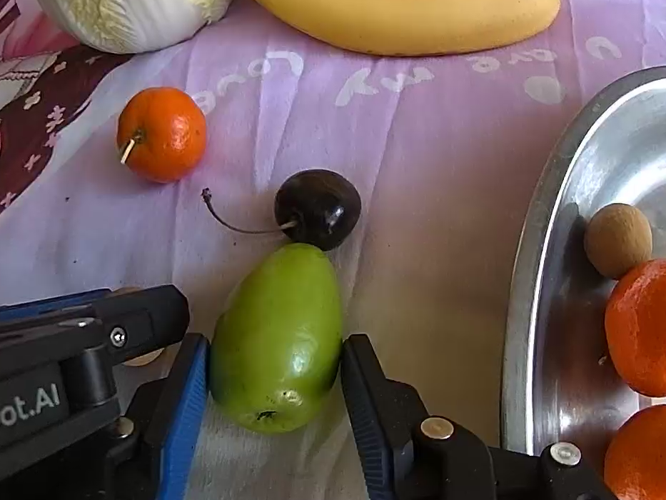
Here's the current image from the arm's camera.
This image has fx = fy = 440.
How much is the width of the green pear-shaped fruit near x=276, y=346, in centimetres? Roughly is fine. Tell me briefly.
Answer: Probably around 3cm.
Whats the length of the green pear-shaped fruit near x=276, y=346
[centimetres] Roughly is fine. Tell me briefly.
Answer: Looks like 6cm.
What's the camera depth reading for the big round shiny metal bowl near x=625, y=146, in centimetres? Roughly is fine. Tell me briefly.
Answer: Roughly 12cm from the viewpoint.
